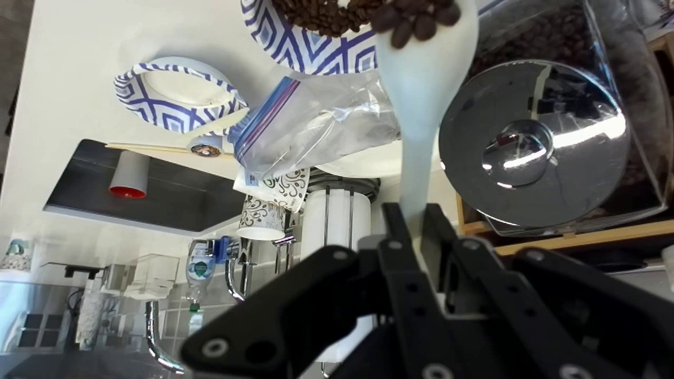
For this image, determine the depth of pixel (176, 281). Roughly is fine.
Estimated at 158 centimeters.

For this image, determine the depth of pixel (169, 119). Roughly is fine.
Estimated at 50 centimeters.

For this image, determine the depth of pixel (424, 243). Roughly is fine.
Estimated at 16 centimeters.

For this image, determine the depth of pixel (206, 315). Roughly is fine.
Estimated at 128 centimeters.

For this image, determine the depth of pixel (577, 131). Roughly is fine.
Estimated at 26 centimeters.

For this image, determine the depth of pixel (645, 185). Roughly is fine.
Estimated at 29 centimeters.

